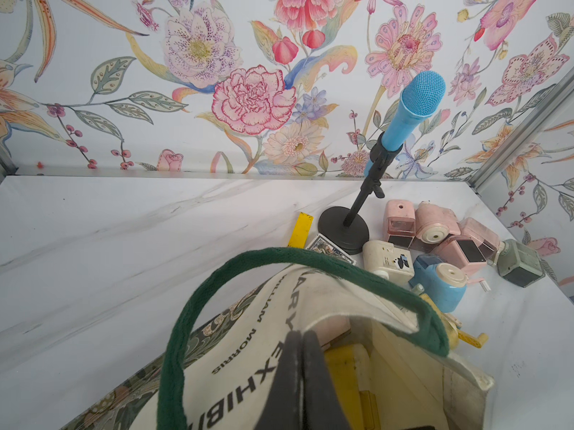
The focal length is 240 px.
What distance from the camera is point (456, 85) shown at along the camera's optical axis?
0.508m

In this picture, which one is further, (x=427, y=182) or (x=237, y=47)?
(x=427, y=182)

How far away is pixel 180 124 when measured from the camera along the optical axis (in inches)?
18.48

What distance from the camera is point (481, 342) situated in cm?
40.2

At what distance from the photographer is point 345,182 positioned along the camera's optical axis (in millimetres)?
609

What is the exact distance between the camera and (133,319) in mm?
342

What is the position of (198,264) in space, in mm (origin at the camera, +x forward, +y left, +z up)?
(406, 142, -75)

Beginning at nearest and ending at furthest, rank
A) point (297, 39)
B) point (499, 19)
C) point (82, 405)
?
point (82, 405), point (297, 39), point (499, 19)

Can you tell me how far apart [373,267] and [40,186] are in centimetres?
58.8

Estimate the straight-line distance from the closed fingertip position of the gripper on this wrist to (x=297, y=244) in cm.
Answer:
35.4

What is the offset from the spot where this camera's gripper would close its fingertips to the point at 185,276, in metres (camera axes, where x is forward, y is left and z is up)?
(0.294, 0.163, -0.041)

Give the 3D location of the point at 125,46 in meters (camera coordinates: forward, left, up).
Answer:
(0.370, 0.239, 0.235)

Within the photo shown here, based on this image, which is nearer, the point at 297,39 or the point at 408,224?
the point at 297,39

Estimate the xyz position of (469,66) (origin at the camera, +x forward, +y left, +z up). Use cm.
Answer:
(48.1, -38.9, 29.7)

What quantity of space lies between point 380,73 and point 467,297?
0.450 m

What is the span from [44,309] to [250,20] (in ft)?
1.535

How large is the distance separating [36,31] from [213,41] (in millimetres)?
228

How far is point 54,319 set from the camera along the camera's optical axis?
32.8cm

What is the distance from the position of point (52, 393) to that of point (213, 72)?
447 millimetres

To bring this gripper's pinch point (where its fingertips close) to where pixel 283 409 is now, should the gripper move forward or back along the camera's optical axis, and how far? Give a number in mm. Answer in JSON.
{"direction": "back", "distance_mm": 33}

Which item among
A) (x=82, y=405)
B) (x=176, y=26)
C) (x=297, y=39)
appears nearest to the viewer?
(x=82, y=405)

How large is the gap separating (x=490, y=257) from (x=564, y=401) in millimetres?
239

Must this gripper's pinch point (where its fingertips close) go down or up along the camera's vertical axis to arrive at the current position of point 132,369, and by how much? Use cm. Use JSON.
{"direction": "down", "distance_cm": 12.6}

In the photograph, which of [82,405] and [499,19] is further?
[499,19]

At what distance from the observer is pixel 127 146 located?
0.485 metres

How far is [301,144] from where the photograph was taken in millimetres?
547

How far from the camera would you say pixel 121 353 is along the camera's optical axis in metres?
0.317
